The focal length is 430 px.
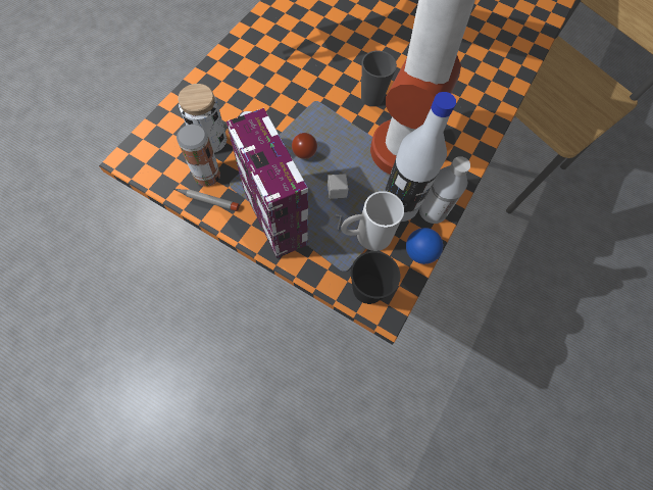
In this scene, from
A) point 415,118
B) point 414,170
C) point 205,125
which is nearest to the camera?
point 414,170

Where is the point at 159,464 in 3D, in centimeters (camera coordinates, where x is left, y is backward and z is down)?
(56.3, -143.8, 74.2)

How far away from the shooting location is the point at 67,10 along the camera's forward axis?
2.214 metres

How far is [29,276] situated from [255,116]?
1490mm

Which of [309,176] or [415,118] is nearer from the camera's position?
[415,118]

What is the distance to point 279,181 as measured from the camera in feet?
2.028

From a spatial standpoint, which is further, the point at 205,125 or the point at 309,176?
the point at 309,176

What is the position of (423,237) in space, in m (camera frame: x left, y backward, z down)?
(-0.175, -0.764, -0.014)

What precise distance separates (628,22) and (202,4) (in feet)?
6.409

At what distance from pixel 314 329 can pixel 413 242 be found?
0.951 m

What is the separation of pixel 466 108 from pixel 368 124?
9.10 inches

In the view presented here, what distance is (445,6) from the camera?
55.5 cm

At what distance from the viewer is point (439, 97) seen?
584 millimetres

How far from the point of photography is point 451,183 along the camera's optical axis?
728 millimetres

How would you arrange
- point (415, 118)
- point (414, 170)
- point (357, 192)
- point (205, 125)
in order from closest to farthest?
1. point (414, 170)
2. point (415, 118)
3. point (205, 125)
4. point (357, 192)

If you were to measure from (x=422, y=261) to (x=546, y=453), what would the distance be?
1.185 meters

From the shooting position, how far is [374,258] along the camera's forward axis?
746 millimetres

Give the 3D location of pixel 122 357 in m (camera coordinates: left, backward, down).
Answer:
(0.748, -1.565, 0.414)

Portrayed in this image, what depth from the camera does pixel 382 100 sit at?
0.947m

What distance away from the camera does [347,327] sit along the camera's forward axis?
164.9 centimetres

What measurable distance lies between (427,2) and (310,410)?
4.398ft

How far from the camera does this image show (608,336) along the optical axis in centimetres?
168.6
